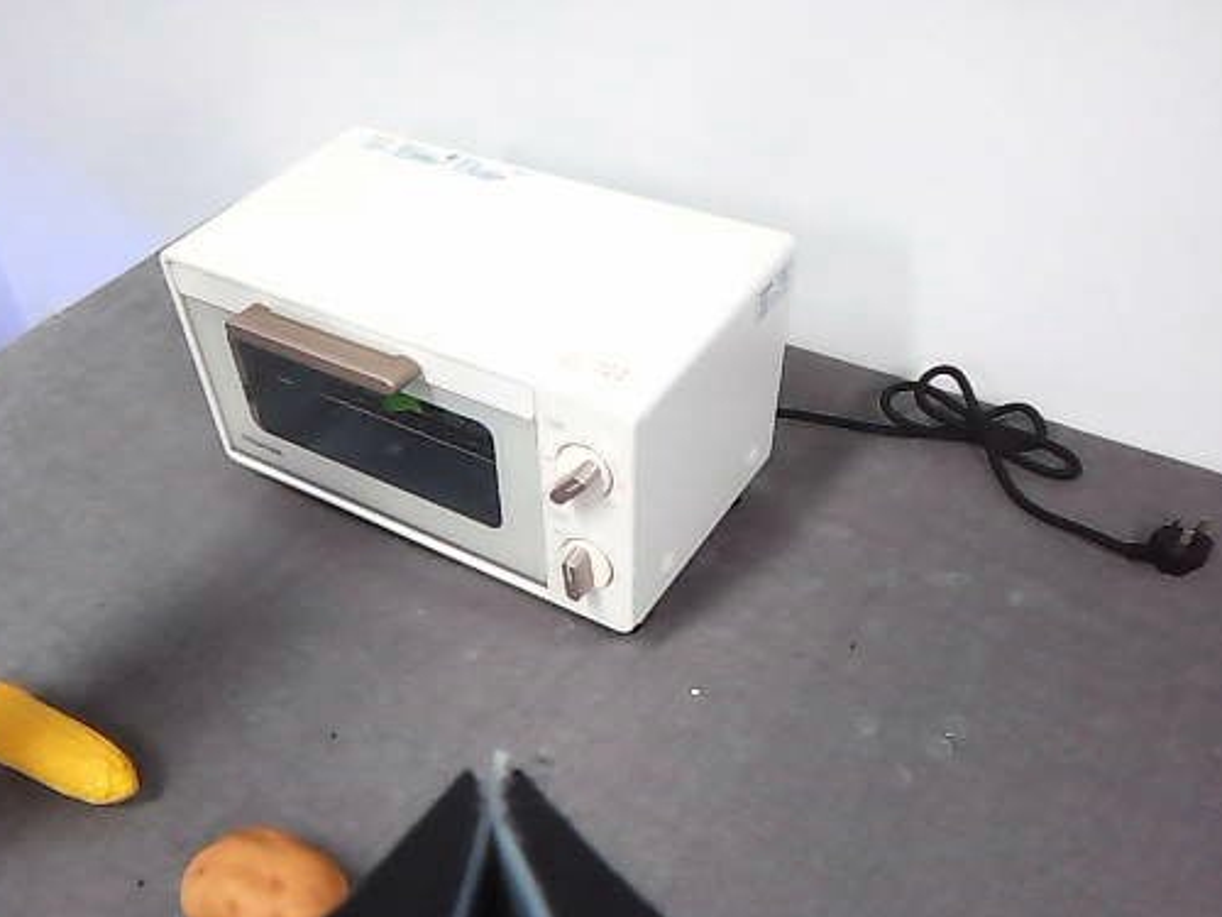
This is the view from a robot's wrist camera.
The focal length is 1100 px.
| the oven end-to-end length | 428 millimetres. |
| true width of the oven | 265 millimetres. |
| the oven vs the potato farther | The oven. |
